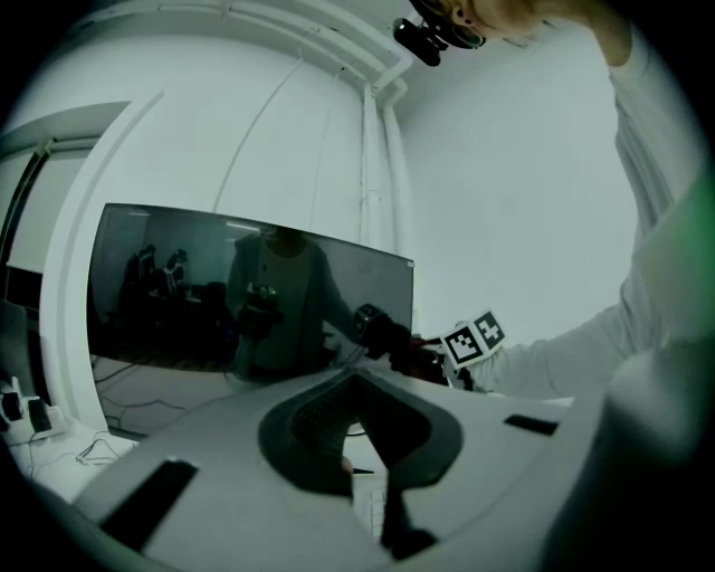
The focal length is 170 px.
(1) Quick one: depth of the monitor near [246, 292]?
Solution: 20.8 centimetres
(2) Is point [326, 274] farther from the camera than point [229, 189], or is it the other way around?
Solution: Point [229, 189]
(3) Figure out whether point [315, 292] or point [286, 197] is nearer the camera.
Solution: Point [315, 292]
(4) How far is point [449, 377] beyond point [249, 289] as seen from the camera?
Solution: 5.0 centimetres
